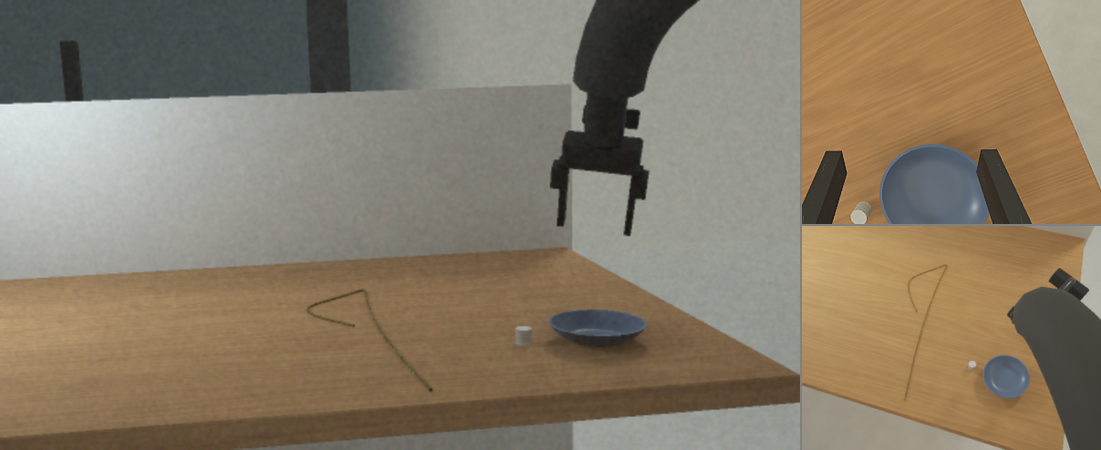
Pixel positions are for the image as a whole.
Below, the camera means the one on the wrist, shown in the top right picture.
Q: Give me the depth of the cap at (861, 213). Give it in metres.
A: It's about 0.235 m away.
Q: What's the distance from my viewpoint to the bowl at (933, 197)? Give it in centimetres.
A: Its depth is about 25.2 cm.
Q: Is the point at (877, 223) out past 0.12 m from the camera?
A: yep
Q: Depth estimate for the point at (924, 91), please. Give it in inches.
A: Somewhere near 9.6 in.
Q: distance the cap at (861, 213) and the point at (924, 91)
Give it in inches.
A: Best guess: 5.9 in.
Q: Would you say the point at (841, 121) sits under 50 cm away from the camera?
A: yep
